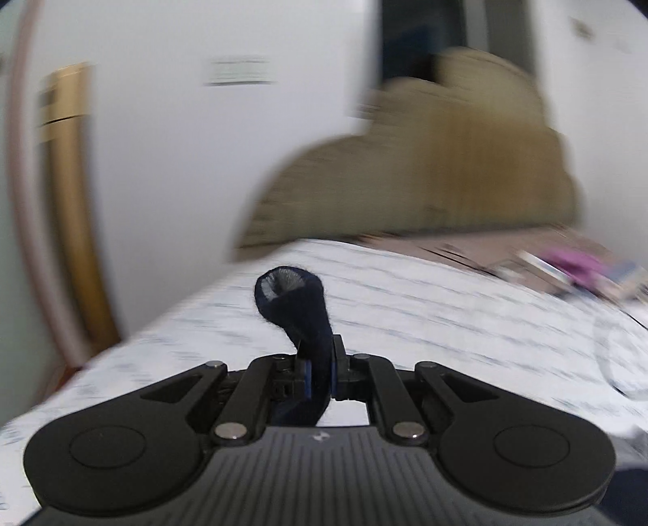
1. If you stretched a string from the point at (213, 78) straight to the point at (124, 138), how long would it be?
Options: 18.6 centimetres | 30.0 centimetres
30.0 centimetres
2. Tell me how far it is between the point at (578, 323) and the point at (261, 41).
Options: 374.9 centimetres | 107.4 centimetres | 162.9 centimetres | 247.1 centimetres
107.4 centimetres
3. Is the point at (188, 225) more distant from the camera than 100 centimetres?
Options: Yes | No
No
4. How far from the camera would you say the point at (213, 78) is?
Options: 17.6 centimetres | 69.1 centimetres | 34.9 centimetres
69.1 centimetres
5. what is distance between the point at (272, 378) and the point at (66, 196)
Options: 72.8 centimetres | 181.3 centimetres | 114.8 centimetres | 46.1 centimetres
72.8 centimetres
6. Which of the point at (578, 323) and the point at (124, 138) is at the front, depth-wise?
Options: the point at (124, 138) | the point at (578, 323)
the point at (578, 323)
